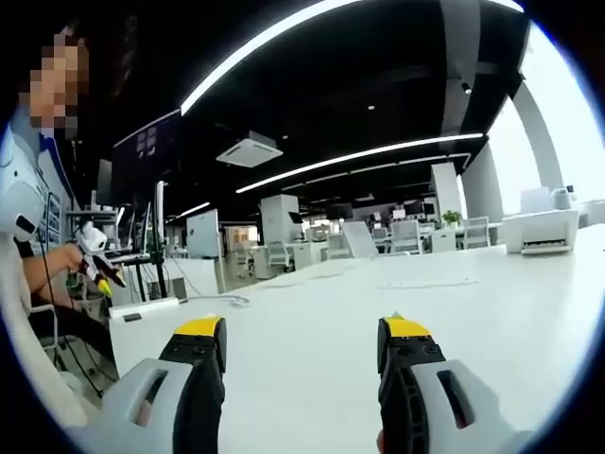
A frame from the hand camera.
Which object, the surface at (261, 202) or the surface at (212, 288), has more distance to the camera?
Answer:
surface at (261, 202)
Which object, the surface at (460, 204) or the surface at (265, 297), has more distance to the camera?
Answer:
surface at (460, 204)
Which object, the surface at (442, 251) or the surface at (365, 202), has more distance to the camera?
Answer:
surface at (365, 202)
Measure how far the surface at (258, 255) and the surface at (265, 297) are from each other. Use metres.
Answer:
4.04
